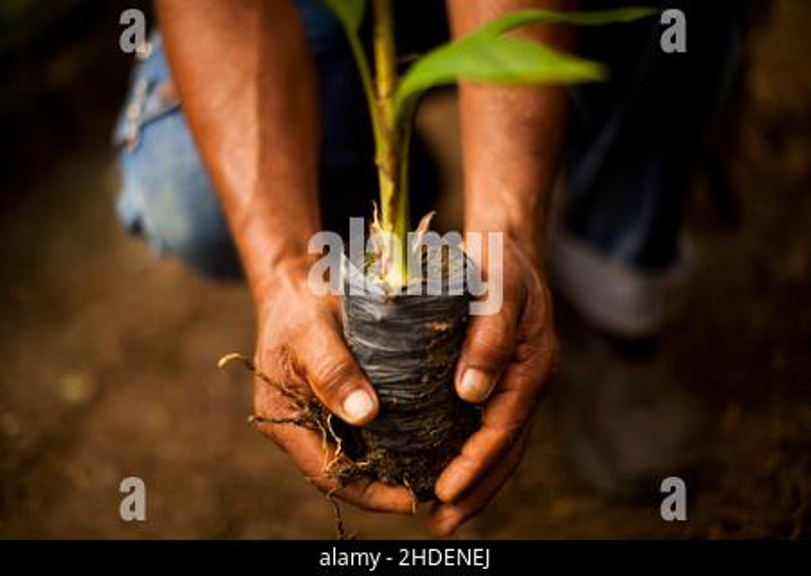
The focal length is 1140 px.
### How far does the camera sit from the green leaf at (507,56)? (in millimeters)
~692 millimeters.

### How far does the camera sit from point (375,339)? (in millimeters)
~879 millimeters.

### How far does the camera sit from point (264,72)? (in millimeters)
~1007 millimeters.

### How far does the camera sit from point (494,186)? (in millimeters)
~970 millimeters.

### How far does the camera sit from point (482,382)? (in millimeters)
~885 millimeters.

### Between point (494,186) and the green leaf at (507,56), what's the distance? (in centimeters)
~28.4 centimeters.

